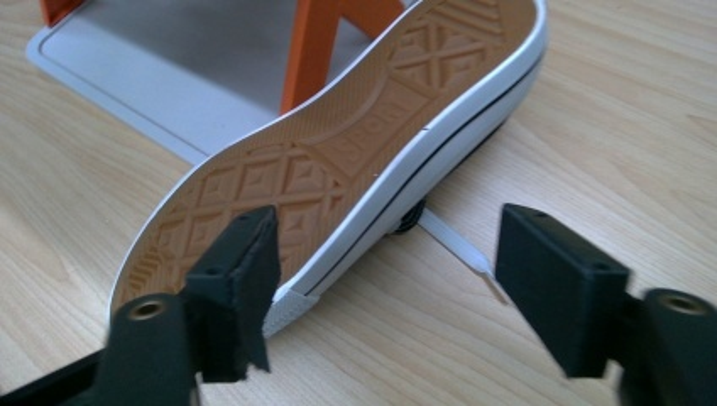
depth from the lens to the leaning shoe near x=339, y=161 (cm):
15.2
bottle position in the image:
not in frame
